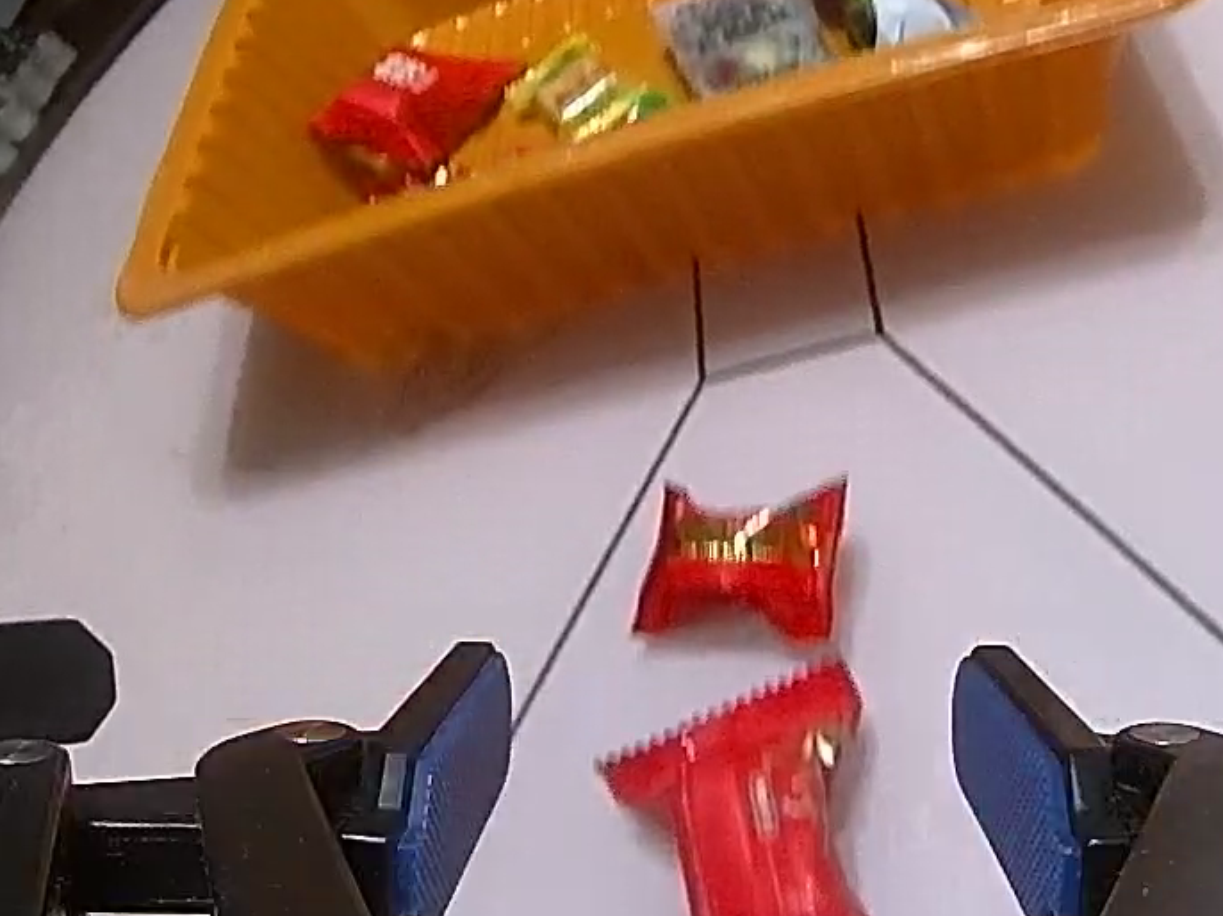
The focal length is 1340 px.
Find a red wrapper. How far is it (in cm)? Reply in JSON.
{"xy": [730, 783], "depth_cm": 22.7}
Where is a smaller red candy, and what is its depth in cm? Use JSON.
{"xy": [402, 122], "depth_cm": 39.4}
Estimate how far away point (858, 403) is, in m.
0.309
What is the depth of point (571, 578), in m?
0.306
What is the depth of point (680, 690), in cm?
27.8
